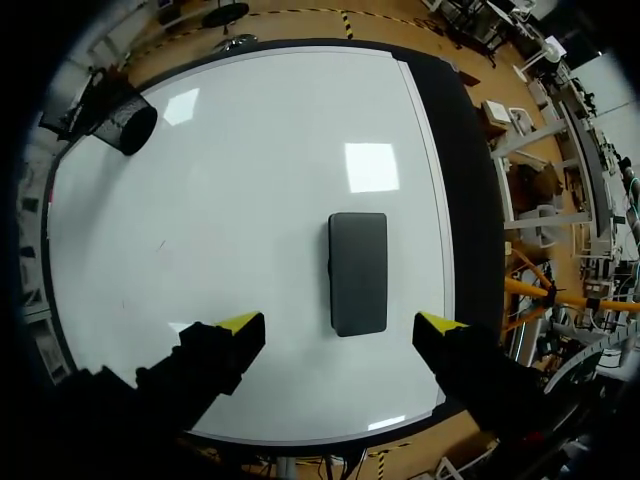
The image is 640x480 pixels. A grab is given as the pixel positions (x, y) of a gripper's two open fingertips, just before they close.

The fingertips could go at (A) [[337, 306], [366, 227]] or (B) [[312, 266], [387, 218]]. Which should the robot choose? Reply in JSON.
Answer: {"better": "B", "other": "too_narrow"}

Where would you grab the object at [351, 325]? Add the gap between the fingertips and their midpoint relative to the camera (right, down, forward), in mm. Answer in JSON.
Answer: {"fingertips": [[313, 284], [392, 269]], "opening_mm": 81, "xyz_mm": [20, 35, 204]}

